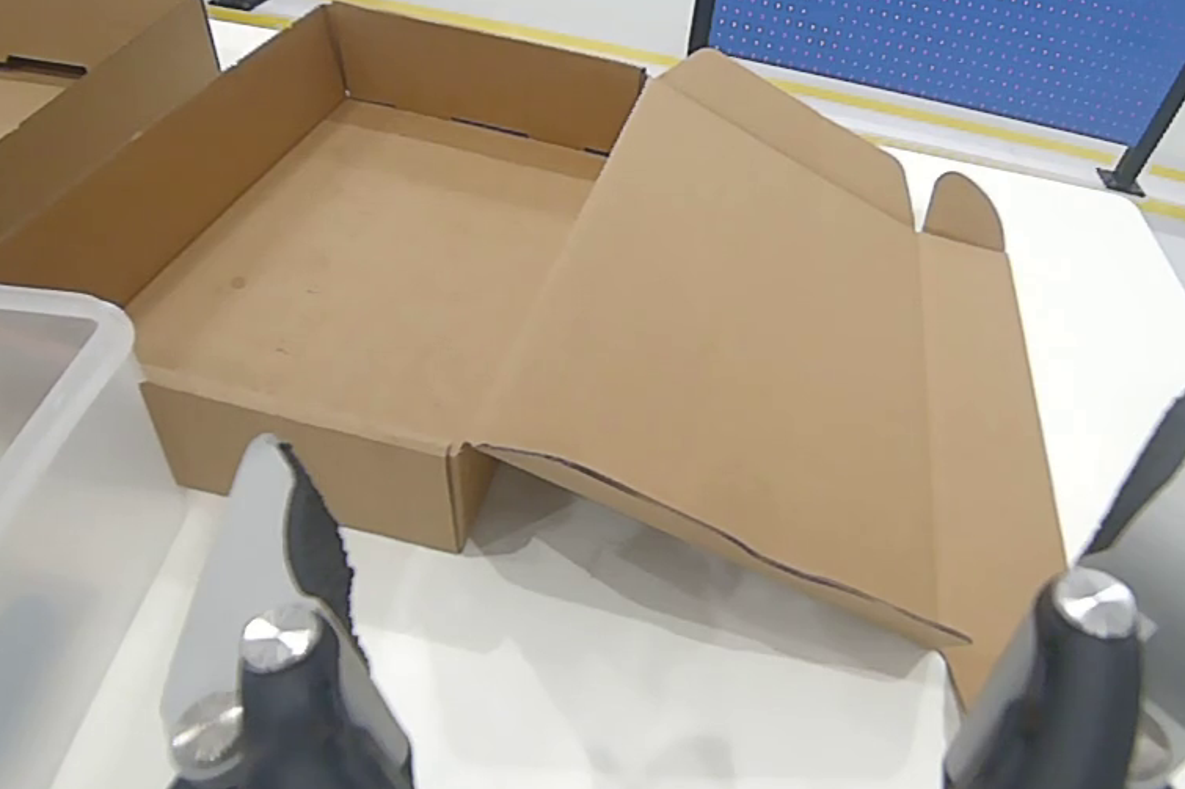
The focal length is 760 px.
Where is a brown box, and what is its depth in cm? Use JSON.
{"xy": [379, 247], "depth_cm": 41.5}
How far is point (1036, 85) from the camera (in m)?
2.34
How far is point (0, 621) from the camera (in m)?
0.19
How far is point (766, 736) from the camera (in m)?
0.28
